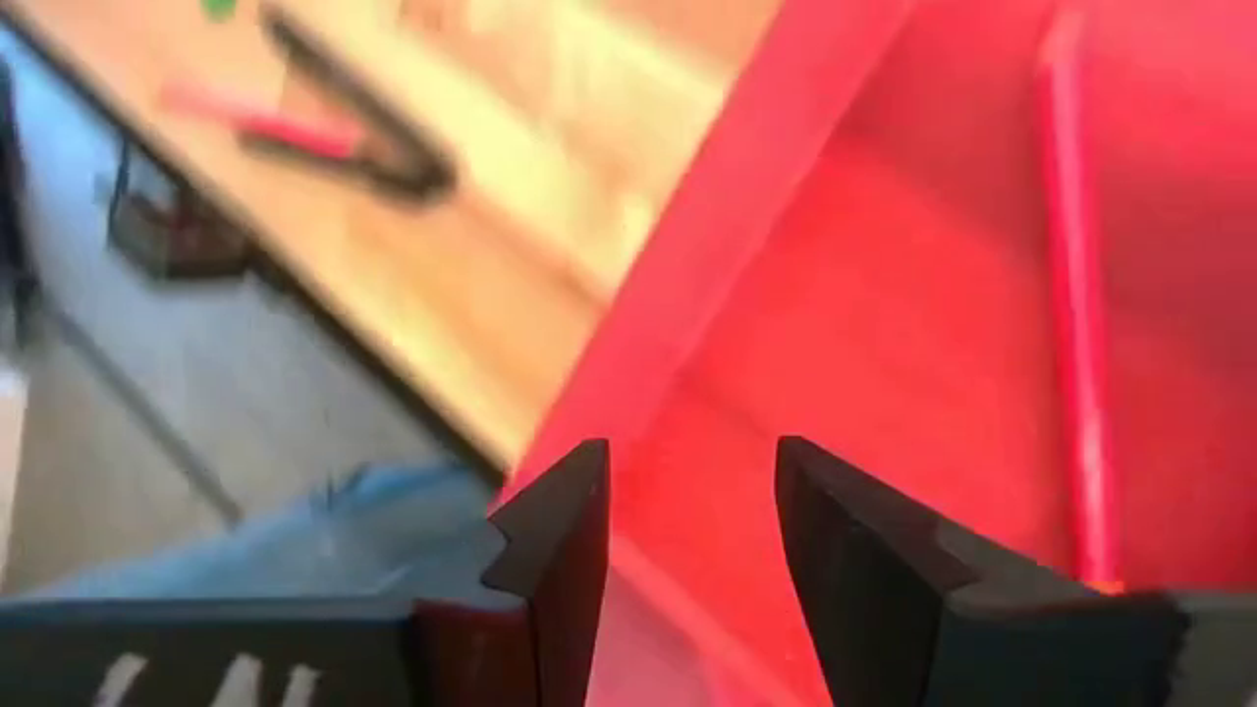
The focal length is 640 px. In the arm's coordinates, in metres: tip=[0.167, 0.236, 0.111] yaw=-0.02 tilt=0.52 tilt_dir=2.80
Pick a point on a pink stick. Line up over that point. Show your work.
Pink stick: at (1071, 295)
Spot straight below the gripper: (848, 346)
Gap right in the image ≈ 0.062 m
Gap up in the image ≈ 0.020 m
Image right, in the arm's axes = (cos(yaw), sin(yaw)) = (cos(-0.02), sin(-0.02)) = (1.000, -0.020)
Image up, in the arm's axes = (-sin(yaw), cos(yaw)) = (0.020, 1.000)
Move = gap right × image right + gap up × image up = 0.062 × (1.000, -0.020) + 0.020 × (0.020, 1.000) = (0.062, 0.019) m
New position = tip + move = (0.167, 0.236) + (0.062, 0.019) = (0.229, 0.255) m
Distance to move = √(0.062² + 0.019²) = 0.065 m
Lined up to begin with (within 0.02 m)? 0.065 ≥ 0.02, so no
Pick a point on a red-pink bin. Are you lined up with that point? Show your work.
Red-pink bin: at (886, 295)
Spot straight below the gripper: (848, 346)
Gap right in the image ≈ 0.012 m
Gap up in the image ≈ 0.017 m
Image right, in the arm's axes = (cos(yaw), sin(yaw)) = (cos(-0.02), sin(-0.02)) = (1.000, -0.020)
Image up, in the arm's axes = (-sin(yaw), cos(yaw)) = (0.020, 1.000)
Move = gap right × image right + gap up × image up = 0.012 × (1.000, -0.020) + 0.017 × (0.020, 1.000) = (0.012, 0.017) m
New position = tip + move = (0.167, 0.236) + (0.012, 0.017) = (0.179, 0.253) m
Distance to move = √(0.012² + 0.017²) = 0.021 m
Lined up (within 0.02 m)? 0.021 ≥ 0.02, so no
